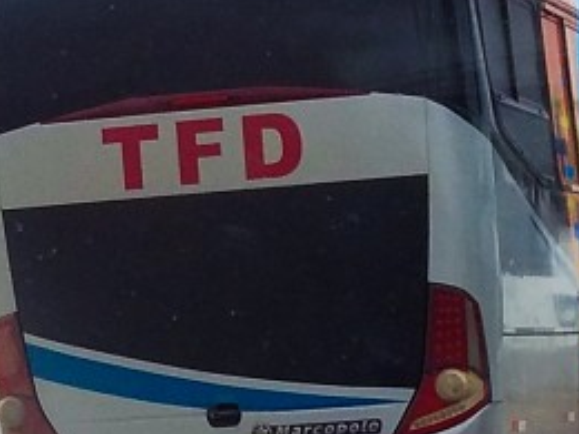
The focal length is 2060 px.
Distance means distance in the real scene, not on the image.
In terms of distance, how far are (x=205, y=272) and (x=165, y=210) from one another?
360 millimetres

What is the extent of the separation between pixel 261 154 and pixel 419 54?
2.95 feet

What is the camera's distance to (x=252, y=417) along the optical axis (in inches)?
388

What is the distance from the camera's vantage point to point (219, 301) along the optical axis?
995cm

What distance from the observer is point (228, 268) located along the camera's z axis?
994cm

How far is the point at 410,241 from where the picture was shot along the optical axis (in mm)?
9733

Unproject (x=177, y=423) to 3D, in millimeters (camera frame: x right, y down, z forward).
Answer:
(-542, 1000, 9945)

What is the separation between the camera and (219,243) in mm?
9946

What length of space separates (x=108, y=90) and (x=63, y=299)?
41.5 inches

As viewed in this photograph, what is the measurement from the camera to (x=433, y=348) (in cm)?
970

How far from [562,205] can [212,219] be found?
7.12 ft

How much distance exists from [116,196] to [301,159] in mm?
951

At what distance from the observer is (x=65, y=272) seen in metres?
10.2

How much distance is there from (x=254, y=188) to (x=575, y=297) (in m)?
2.23

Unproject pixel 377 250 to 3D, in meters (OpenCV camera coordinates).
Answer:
(0.42, 0.16, 9.79)

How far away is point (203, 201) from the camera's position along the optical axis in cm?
994

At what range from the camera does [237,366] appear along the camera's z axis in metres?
9.89

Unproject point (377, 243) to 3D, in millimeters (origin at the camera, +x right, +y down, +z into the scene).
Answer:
(419, 127, 9787)
